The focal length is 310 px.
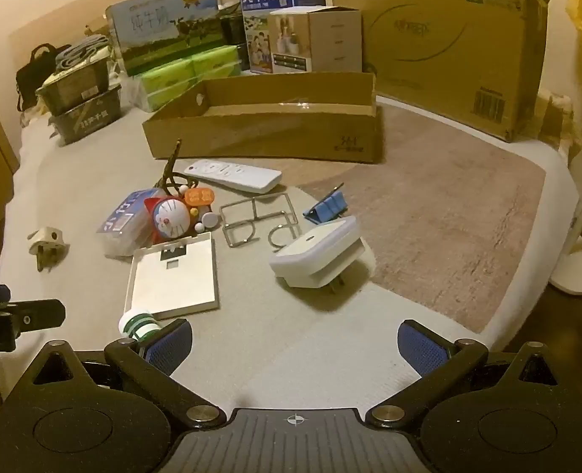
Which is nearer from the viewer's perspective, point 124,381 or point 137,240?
point 124,381

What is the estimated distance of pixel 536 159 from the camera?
37.8 cm

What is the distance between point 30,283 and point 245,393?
30.7cm

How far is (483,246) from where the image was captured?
0.268 meters

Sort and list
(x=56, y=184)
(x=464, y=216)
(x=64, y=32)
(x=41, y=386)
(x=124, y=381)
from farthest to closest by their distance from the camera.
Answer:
(x=64, y=32)
(x=56, y=184)
(x=464, y=216)
(x=124, y=381)
(x=41, y=386)

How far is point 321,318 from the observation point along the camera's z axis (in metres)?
0.236

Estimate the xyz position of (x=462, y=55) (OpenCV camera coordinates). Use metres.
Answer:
(0.277, -0.297, 0.399)

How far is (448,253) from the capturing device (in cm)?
26.8

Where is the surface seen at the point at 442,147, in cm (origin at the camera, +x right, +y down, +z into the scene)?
(22.1, -13.3, 41.5)

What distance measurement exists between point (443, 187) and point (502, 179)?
0.098 metres

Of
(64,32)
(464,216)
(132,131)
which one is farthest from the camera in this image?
(64,32)

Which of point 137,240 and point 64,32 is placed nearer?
point 137,240

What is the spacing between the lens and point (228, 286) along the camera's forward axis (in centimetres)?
26.9

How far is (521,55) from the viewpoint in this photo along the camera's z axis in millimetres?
319

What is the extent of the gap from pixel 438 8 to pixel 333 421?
569 millimetres

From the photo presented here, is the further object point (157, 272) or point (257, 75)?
point (257, 75)

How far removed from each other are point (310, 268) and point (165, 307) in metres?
0.133

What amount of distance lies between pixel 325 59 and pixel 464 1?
0.903 ft

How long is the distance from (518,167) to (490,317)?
0.281 m

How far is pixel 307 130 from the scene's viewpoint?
37.6cm

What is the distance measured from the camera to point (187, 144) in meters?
0.429

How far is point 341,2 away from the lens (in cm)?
51.0

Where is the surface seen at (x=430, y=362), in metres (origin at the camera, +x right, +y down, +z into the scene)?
(0.049, 0.044, 0.097)
